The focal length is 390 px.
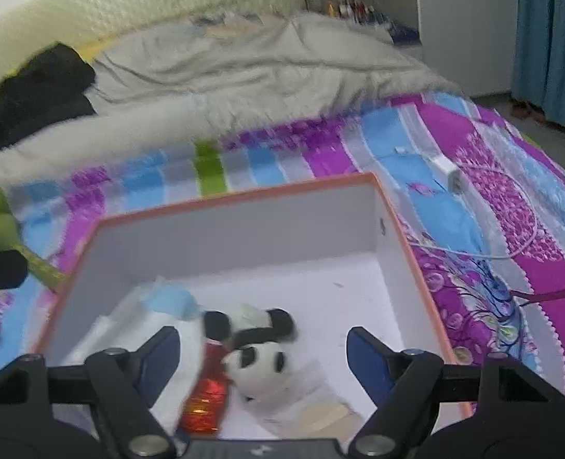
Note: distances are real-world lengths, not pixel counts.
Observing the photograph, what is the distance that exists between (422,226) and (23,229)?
0.705 metres

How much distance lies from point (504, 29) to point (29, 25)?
2.499 meters

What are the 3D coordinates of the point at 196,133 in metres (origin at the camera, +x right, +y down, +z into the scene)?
(-0.160, -0.182, 0.698)

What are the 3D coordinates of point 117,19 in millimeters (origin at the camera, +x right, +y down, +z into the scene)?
(-796, -1051, 1580)

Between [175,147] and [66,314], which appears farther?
[175,147]

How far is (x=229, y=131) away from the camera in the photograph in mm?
702

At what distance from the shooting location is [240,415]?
13.01 inches

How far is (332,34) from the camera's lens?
3.423ft

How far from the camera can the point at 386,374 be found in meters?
0.102

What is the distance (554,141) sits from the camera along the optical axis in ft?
5.384

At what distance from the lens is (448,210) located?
0.506 metres

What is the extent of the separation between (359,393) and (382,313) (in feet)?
0.321

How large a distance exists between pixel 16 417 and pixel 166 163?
65.6 cm

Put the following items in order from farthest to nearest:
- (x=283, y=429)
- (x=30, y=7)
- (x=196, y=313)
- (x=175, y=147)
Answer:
(x=30, y=7), (x=175, y=147), (x=196, y=313), (x=283, y=429)

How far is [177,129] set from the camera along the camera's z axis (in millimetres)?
699

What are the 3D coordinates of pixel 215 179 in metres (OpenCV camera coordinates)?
(-0.114, -0.086, 0.656)

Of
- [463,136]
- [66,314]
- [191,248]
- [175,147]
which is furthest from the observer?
[175,147]

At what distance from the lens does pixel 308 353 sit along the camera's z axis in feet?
1.234

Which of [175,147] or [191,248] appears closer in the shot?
[191,248]

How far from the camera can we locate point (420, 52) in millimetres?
1653

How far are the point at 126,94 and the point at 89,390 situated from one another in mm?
1041

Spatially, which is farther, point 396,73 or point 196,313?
point 396,73

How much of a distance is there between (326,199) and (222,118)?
1.234ft
